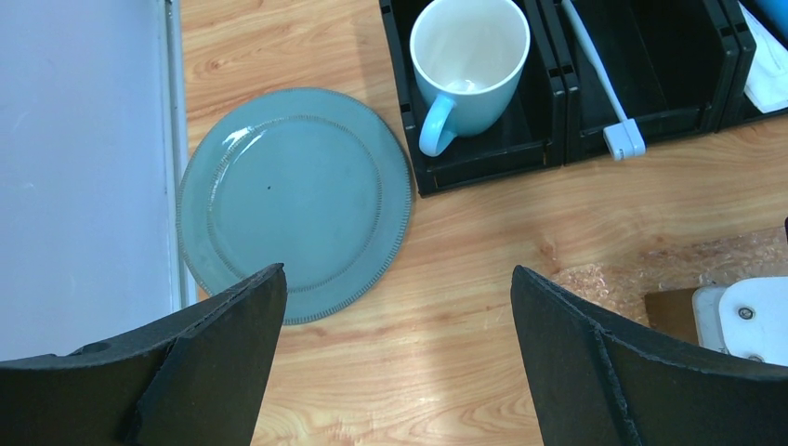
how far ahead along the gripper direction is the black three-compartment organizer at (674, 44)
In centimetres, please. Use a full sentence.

The black three-compartment organizer at (674, 44) lies ahead of the gripper tips, along the gripper axis, by 24 centimeters.

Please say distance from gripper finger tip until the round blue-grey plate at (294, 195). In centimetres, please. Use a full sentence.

The round blue-grey plate sits 25 centimeters from the gripper's fingertips.

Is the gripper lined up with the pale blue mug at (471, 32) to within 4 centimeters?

no

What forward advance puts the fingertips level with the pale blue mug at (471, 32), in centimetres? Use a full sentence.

The approach-axis offset between the TCP and the pale blue mug at (471, 32) is 24 centimeters.

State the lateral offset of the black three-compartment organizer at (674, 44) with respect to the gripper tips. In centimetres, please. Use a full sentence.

The arm's lateral step to align the jaws with the black three-compartment organizer at (674, 44) is 23 centimeters to the right.

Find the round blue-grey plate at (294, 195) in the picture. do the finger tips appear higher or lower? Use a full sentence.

The finger tips are lower in the picture.

